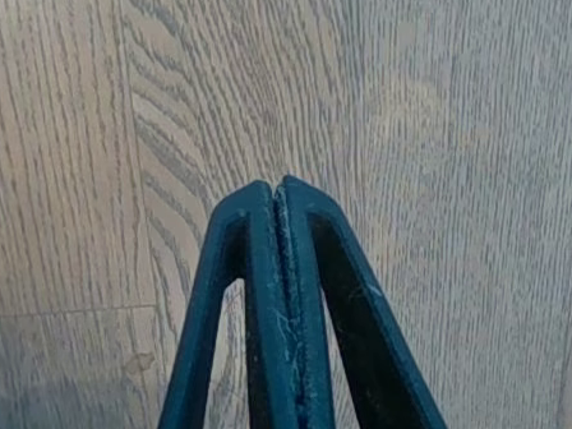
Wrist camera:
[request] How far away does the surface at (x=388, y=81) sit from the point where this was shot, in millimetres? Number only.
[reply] 450
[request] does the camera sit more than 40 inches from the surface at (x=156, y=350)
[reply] nope
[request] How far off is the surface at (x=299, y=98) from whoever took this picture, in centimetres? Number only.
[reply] 45.1
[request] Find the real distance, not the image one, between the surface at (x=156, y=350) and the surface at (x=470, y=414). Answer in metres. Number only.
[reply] 0.204
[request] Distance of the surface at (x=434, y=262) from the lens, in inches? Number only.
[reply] 19.3
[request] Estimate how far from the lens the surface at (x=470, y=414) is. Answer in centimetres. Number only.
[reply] 53.3
